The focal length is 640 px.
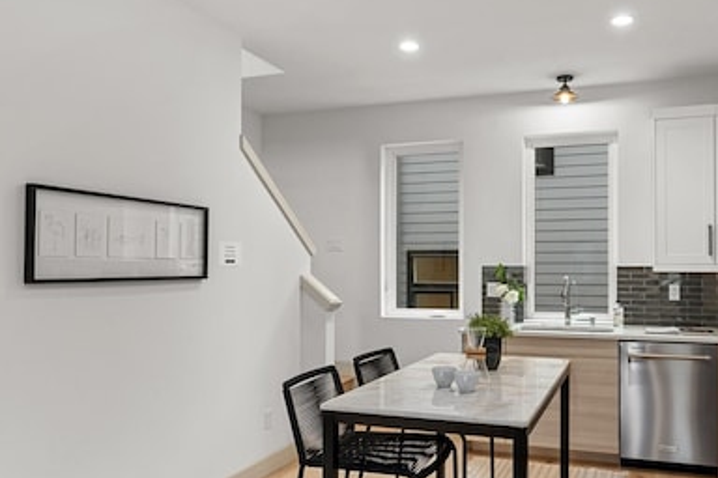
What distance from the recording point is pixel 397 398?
2072 mm

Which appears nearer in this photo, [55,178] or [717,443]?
[55,178]

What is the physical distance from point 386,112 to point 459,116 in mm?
621

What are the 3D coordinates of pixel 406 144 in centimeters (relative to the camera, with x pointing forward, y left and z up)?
(524, -41, 76)

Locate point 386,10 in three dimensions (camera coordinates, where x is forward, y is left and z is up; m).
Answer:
(3.37, -0.16, 1.18)

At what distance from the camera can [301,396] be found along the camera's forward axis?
7.23ft

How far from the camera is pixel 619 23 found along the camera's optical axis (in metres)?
3.39

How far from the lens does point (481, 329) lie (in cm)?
271

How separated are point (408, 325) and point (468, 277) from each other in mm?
633

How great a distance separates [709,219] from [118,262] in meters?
3.54

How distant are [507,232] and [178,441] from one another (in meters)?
2.83

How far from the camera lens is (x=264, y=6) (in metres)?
3.39

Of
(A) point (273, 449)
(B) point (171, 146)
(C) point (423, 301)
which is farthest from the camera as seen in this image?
(C) point (423, 301)

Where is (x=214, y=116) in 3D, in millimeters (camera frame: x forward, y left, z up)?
(3579, 758, 648)

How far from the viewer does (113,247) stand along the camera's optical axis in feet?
9.49

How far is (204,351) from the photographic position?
11.3 ft

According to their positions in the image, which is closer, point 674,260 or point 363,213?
point 674,260

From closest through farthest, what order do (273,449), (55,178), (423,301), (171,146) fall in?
1. (55,178)
2. (171,146)
3. (273,449)
4. (423,301)

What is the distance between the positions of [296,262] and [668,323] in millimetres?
2674

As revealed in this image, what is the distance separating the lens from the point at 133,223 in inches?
118

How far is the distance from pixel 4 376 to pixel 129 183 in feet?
3.20

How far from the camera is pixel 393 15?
344 cm
